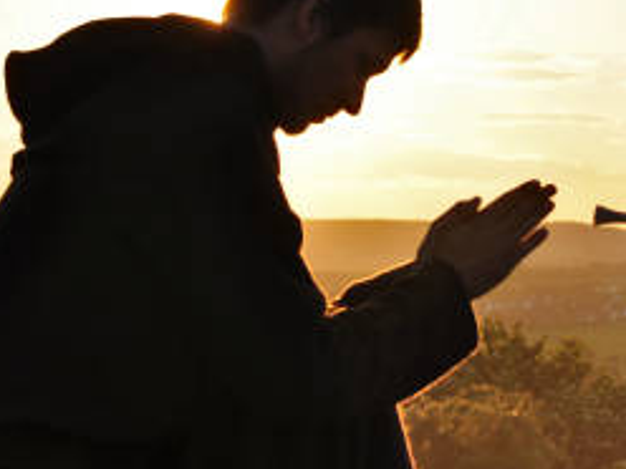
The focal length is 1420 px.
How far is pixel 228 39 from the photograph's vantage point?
2899 mm

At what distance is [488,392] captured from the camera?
21858mm

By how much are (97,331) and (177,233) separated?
0.85 ft

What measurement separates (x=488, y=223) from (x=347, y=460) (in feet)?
1.93

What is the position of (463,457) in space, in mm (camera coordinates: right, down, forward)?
(1963, 2917, 18583)

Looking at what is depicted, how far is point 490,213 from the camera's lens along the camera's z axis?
120 inches

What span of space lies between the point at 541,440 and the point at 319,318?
17.1 metres

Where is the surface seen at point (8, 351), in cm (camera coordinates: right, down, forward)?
(-59, 23, 283)

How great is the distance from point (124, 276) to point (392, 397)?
23.2 inches

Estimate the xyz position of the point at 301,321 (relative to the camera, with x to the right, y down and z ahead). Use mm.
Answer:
(-20, 162, 2678)

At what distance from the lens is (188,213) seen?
8.82ft

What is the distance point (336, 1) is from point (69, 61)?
22.2 inches

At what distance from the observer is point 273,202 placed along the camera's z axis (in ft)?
9.01

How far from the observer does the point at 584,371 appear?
23.4m

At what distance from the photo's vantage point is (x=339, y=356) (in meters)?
2.76

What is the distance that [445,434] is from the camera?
1883 cm

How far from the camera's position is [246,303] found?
265 centimetres

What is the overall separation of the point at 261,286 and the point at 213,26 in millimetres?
591
